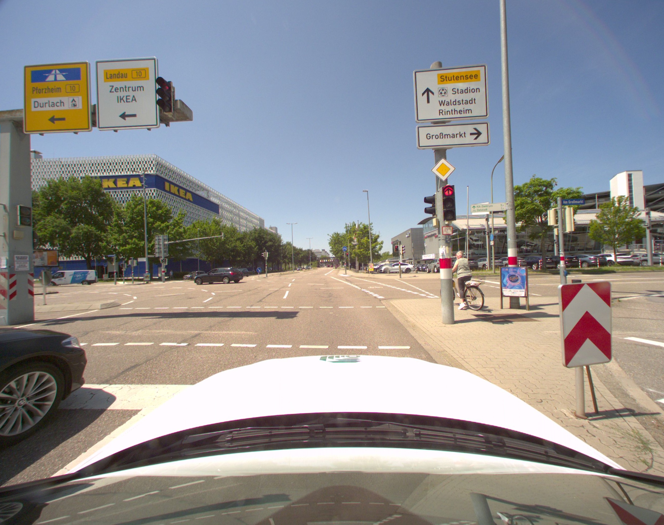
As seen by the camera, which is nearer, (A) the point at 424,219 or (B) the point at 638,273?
(B) the point at 638,273

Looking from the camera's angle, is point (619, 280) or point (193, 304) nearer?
point (193, 304)

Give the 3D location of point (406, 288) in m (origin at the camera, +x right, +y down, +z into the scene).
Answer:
(3.89, 1.48, 13.79)

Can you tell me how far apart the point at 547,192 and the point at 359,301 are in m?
20.6

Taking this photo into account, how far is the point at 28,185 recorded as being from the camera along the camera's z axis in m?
7.19

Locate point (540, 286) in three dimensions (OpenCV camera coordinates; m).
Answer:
(10.15, 1.27, 12.35)

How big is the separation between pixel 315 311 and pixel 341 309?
807 mm

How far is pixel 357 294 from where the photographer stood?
1143 centimetres

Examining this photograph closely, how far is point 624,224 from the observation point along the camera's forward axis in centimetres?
2412

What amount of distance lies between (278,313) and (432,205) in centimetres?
533

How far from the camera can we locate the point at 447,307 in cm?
785

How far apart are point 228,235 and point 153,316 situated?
51.9m

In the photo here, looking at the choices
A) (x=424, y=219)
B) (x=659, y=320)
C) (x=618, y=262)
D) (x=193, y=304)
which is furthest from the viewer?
(x=424, y=219)

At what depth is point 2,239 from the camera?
6859 mm

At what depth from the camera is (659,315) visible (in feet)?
19.8

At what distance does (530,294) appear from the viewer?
997 centimetres

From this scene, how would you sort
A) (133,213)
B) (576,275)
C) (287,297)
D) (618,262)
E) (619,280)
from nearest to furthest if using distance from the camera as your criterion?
(287,297), (619,280), (576,275), (618,262), (133,213)

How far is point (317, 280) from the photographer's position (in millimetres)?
23174

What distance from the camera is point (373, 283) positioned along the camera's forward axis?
16.7 meters

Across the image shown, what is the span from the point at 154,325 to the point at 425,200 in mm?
7571

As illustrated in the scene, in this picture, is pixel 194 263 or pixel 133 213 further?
pixel 194 263

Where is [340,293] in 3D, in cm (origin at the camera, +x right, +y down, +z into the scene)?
(18, 156, 1201)

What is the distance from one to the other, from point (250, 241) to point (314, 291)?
69.3 m
